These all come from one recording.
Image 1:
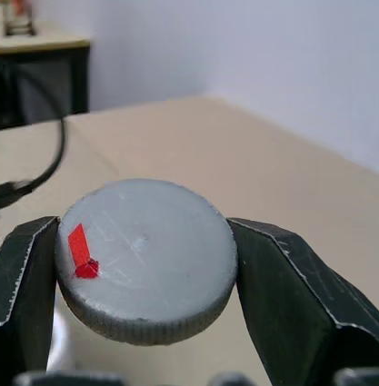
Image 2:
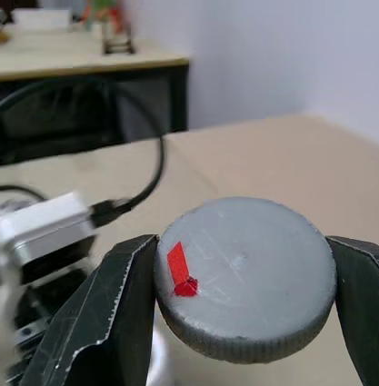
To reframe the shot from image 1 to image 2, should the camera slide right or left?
left

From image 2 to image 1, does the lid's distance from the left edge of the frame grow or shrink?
shrink

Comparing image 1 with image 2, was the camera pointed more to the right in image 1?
yes

